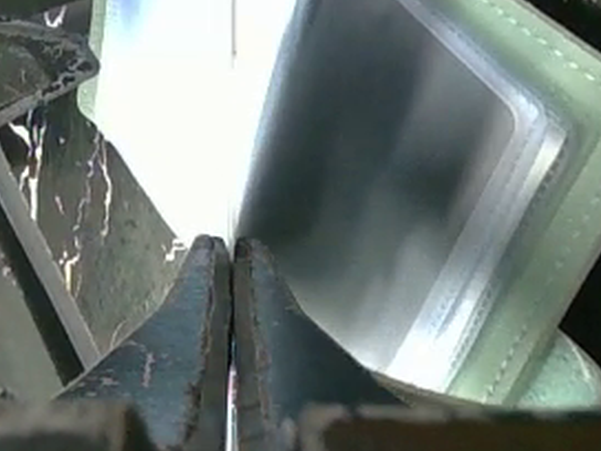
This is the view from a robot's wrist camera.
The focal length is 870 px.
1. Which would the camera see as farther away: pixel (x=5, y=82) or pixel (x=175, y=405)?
Pixel (x=5, y=82) is farther.
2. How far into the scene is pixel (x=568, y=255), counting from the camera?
It's 126 millimetres away.
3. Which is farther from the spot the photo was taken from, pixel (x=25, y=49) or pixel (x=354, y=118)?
My answer is pixel (x=25, y=49).
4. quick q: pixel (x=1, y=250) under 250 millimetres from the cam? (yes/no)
no
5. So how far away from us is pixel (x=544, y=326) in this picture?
I'd estimate 132 millimetres.
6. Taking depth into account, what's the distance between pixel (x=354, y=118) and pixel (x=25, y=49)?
83 millimetres
